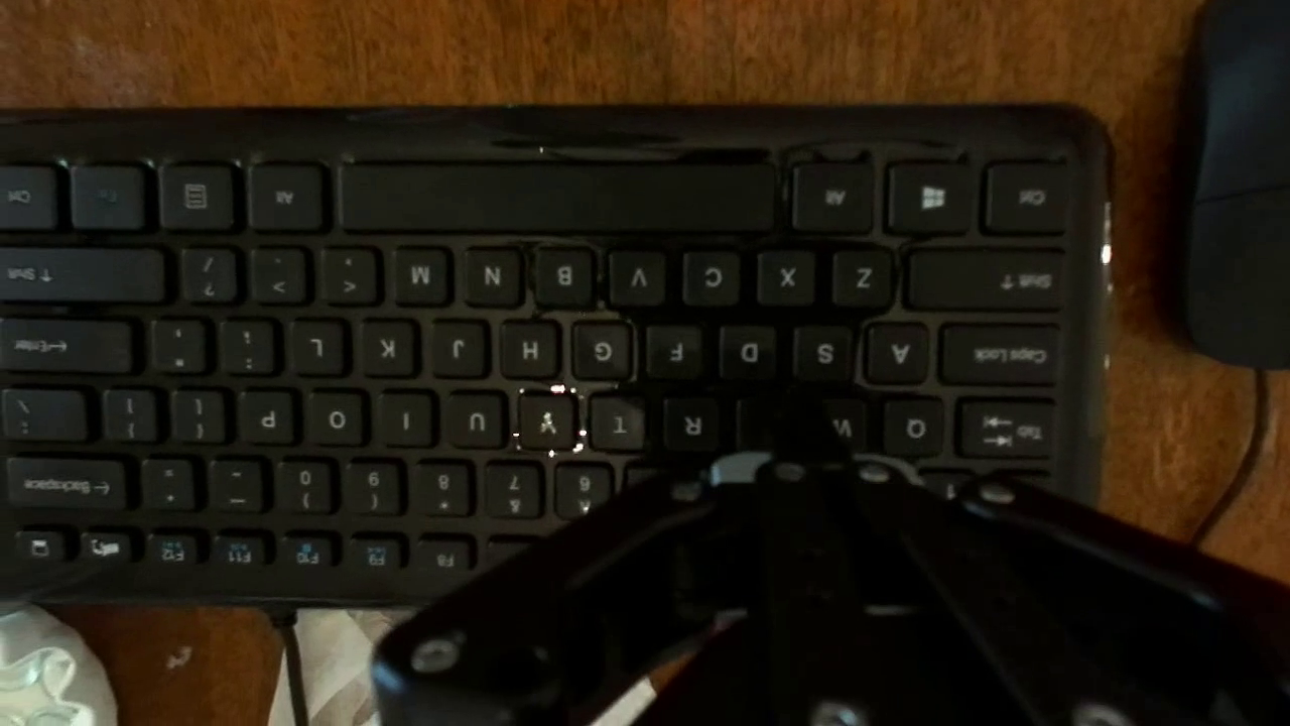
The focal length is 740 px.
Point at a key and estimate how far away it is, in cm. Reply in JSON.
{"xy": [51, 482], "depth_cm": 20.2}
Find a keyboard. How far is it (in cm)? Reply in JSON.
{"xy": [387, 324], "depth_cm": 19.3}
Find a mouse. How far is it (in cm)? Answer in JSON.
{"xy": [1234, 137], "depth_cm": 17.3}
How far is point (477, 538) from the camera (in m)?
0.201
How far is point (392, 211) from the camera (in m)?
0.190
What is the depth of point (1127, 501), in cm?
21.1
